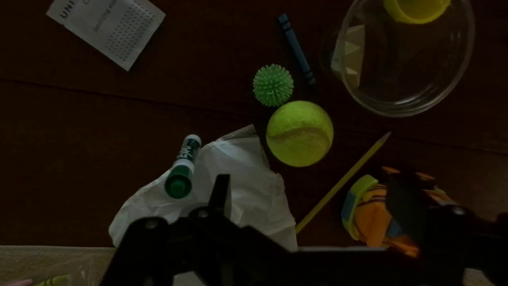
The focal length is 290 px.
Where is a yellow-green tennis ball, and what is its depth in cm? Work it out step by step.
Location: (300, 126)
Endpoints: (266, 133), (333, 133)
Size in the image = 333 - 266 = 67 px
Actual size ~ 6.2 cm
Distance = focal length * actual size / size in the image = 290 * 6.2 / 67 = 26.8 cm
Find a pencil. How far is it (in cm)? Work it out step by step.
Location: (378, 144)
Endpoints: (296, 230), (390, 132)
Size in the image = sqrt((390 - 296)**2 + (230 - 132)**2) = 136 px
Actual size ~ 15.8 cm
Distance = focal length * actual size / size in the image = 290 * 15.8 / 136 = 33.7 cm
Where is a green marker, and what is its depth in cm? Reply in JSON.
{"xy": [179, 181], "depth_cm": 19.5}
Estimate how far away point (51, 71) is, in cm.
27.3
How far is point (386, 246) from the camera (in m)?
0.32
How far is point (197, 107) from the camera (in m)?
0.30
